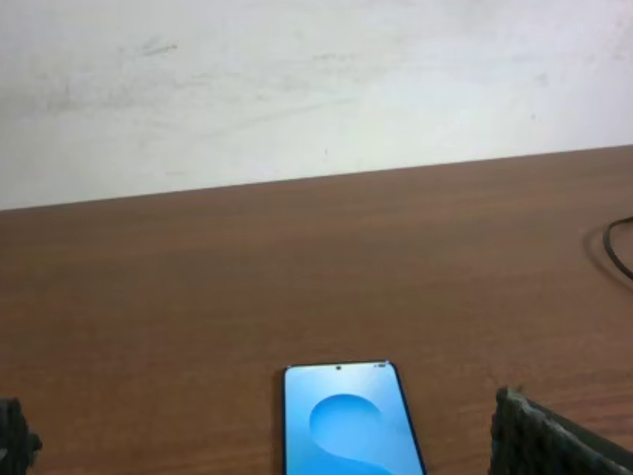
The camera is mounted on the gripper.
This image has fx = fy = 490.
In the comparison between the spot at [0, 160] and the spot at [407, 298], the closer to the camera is the spot at [407, 298].
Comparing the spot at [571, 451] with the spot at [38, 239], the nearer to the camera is the spot at [571, 451].
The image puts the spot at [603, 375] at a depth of 33.5 centimetres.
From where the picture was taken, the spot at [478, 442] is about 28.9 centimetres away.
